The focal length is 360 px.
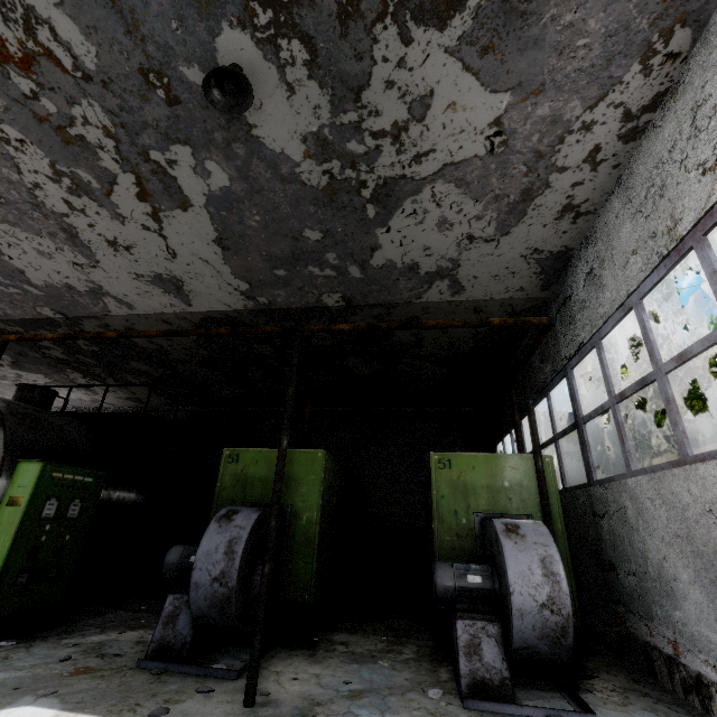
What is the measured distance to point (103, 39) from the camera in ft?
14.1

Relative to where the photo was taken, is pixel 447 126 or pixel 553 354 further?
pixel 553 354

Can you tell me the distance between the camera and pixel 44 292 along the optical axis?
9453mm

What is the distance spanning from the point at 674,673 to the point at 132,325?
13.6m

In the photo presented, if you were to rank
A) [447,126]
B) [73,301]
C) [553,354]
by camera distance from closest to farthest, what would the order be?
[447,126]
[553,354]
[73,301]

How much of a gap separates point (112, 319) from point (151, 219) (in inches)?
205

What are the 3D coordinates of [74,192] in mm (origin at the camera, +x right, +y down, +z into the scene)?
(-5063, -2966, 6391)

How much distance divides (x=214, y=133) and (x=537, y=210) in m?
5.39

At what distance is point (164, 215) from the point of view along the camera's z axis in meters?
6.80

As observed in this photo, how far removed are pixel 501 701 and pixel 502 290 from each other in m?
7.23

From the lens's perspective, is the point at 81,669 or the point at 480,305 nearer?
the point at 81,669

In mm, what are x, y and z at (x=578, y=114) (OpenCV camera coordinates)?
(2958, -3274, 4816)

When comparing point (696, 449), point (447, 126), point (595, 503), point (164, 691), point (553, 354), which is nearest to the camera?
point (164, 691)

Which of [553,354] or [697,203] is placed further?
[553,354]

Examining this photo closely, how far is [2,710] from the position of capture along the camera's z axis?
3426 mm

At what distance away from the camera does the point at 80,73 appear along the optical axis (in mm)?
4645

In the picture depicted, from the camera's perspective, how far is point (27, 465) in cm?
575

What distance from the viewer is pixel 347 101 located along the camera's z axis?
4.80 m

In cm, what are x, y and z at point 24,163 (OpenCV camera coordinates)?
(-550, -322, 590)

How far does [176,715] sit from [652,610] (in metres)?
6.08

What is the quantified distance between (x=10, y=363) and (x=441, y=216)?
17457 mm

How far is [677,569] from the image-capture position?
4.52 metres

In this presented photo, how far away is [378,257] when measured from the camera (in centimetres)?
757
